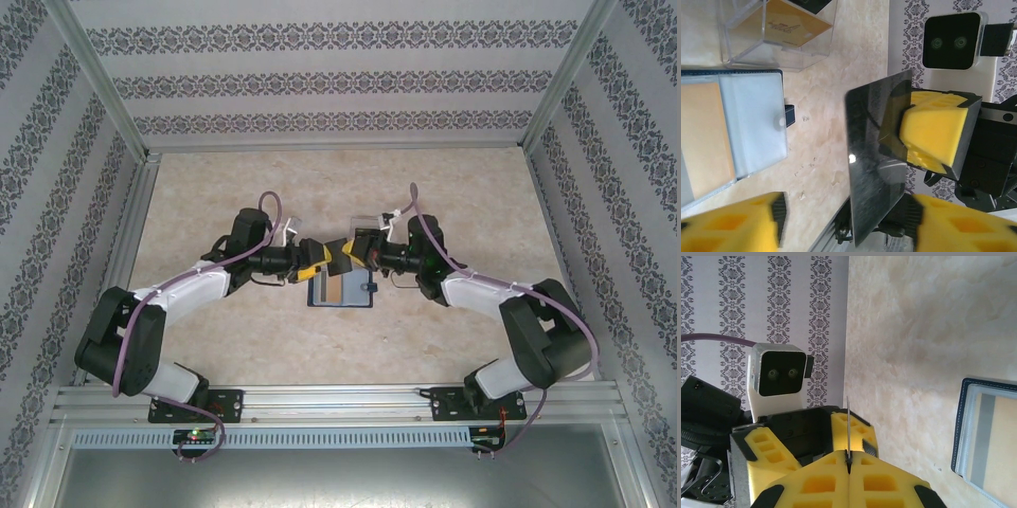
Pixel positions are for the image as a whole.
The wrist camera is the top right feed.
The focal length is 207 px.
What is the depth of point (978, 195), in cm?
24.2
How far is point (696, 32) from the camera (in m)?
0.155
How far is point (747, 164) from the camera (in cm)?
19.3
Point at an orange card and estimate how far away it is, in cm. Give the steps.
Pixel: (704, 141)
Endpoints: (693, 83), (712, 190)
Apparent size = √((712 - 693)² + (190 - 83)²) = 109 px
Real size ≈ 8.4 cm
Depth = focal length · real size / apparent size = 207 · 8.4 / 109 = 16.0 cm
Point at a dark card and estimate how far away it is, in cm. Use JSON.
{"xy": [875, 157], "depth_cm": 10.0}
